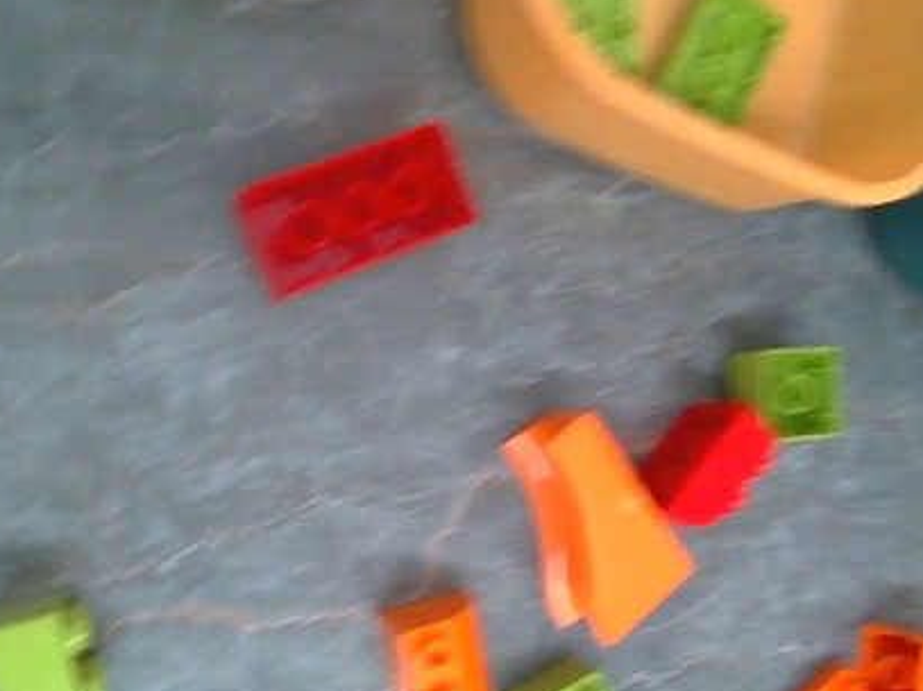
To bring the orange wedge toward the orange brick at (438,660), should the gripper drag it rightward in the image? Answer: No
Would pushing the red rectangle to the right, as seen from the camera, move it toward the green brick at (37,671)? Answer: No
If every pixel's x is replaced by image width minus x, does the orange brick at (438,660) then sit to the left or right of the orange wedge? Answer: Right
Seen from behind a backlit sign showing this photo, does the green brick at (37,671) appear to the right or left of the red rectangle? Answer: Right
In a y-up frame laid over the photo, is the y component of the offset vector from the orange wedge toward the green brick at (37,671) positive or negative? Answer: Negative
